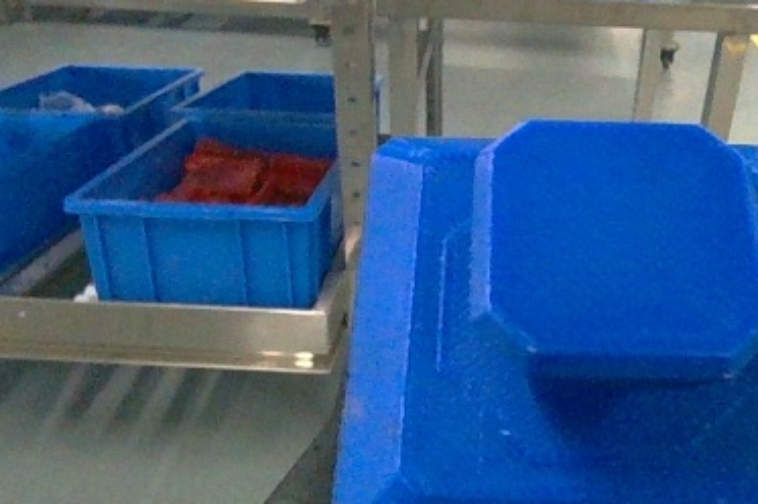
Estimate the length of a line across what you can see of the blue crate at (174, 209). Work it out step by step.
Actual span: about 38.2 cm
Endpoints: (67, 206), (340, 216)
Span in the image = sqrt((340 - 67)^2 + (216 - 206)^2) = 273 px
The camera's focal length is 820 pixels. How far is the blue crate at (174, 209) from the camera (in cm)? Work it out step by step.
Depth = focal length * actual span / span in the image = 820 * 38.2 / 273 = 114.7 cm
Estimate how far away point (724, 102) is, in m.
1.225
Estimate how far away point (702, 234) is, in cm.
6.5
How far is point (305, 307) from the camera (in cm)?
121.8
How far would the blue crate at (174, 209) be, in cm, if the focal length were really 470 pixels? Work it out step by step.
Depth = focal length * actual span / span in the image = 470 * 38.2 / 273 = 65.8 cm
